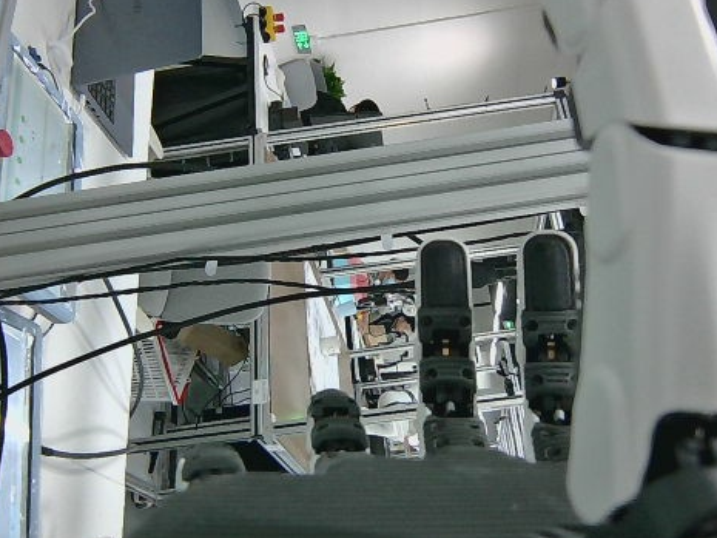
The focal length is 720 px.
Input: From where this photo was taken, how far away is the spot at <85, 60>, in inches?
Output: 46.5 in
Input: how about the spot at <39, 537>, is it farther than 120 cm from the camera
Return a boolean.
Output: false
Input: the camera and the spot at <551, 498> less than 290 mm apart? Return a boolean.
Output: true
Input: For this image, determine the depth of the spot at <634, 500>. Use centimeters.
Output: 9.4 cm
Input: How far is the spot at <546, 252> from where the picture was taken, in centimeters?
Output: 23.8 cm
